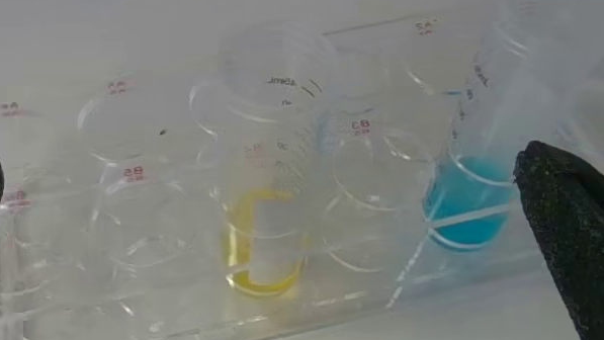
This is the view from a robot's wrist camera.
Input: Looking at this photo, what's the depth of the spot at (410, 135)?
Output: 12.2 in
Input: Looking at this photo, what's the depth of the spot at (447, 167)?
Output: 8.7 in
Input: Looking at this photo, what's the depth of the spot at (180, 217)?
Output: 10.7 in
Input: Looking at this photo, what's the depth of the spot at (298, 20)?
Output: 13.7 in
